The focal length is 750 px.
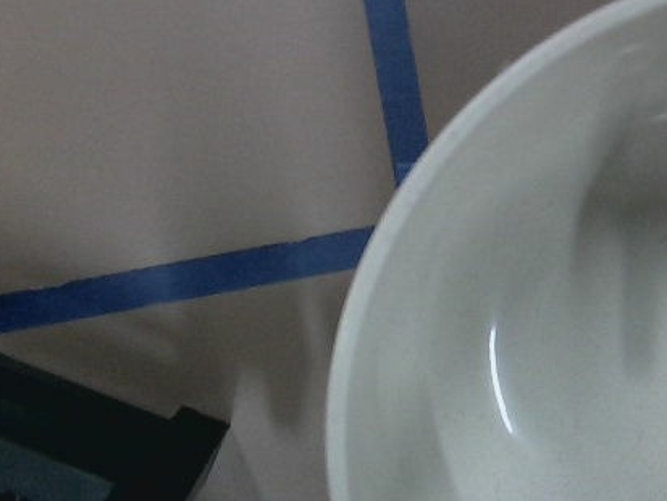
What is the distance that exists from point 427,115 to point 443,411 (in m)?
0.072

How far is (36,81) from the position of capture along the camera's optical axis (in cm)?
18.9

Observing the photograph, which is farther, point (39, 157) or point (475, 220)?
point (39, 157)

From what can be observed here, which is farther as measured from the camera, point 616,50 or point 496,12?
point 496,12

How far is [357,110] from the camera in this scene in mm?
182

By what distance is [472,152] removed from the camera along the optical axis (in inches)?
6.26

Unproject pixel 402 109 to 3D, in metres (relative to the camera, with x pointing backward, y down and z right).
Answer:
(-0.182, -0.034, 0.017)

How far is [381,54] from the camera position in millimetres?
180

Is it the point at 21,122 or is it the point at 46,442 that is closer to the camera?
the point at 46,442

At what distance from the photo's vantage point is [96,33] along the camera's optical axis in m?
0.186

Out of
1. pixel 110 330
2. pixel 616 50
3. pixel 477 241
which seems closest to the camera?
pixel 616 50

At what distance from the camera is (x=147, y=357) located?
19.5 cm

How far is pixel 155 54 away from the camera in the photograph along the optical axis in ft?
0.609

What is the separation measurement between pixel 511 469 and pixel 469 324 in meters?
0.040

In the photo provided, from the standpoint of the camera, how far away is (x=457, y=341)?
0.180 metres

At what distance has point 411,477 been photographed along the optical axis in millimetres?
169

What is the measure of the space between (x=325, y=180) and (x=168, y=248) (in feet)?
0.141

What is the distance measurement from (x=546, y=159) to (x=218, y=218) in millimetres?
81

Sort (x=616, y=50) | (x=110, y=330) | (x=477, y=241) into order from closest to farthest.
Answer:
(x=616, y=50) → (x=477, y=241) → (x=110, y=330)

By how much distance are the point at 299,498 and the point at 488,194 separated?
0.095m

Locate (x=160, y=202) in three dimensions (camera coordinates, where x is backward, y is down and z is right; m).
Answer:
(-0.190, -0.012, -0.043)

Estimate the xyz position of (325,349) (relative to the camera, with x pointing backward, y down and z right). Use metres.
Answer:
(-0.193, 0.026, -0.002)

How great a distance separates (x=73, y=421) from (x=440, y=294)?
0.293 feet
